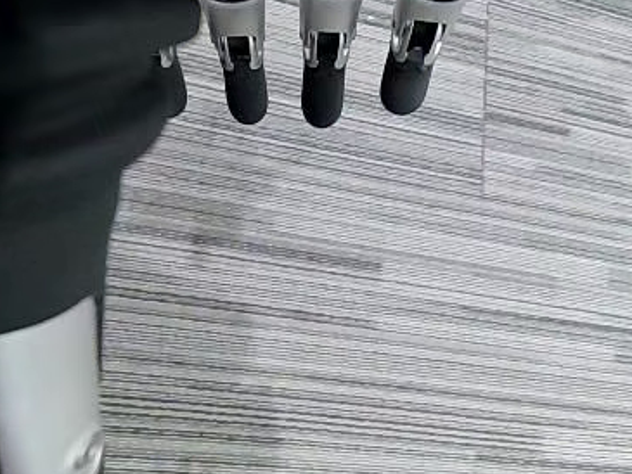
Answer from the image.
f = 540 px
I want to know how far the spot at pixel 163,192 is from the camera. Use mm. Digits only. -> 601
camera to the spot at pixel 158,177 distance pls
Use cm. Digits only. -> 60.4
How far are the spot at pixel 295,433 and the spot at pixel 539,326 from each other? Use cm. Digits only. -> 33.8
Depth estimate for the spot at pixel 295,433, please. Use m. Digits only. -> 0.583
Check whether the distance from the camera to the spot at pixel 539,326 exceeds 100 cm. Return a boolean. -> False
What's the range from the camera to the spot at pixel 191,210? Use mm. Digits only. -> 606
